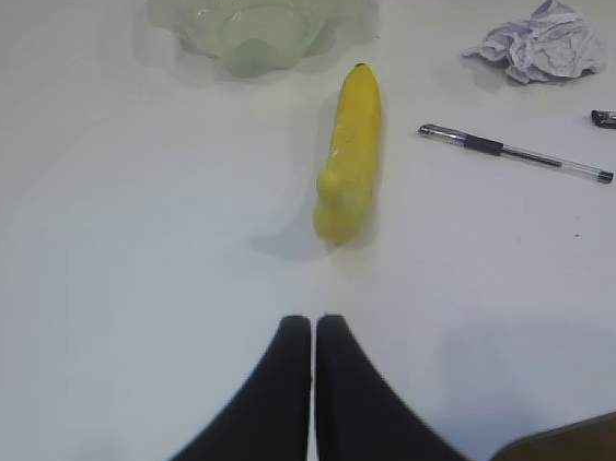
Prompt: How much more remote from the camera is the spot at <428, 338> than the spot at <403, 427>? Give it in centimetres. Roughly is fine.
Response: About 28cm

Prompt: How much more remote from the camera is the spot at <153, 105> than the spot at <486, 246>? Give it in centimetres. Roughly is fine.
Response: About 11cm

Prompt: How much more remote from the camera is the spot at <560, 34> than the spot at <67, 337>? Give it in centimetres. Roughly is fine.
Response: About 9cm

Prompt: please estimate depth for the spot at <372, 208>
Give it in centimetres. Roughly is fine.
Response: About 42cm

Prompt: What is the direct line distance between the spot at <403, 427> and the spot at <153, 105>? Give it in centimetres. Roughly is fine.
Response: About 48cm

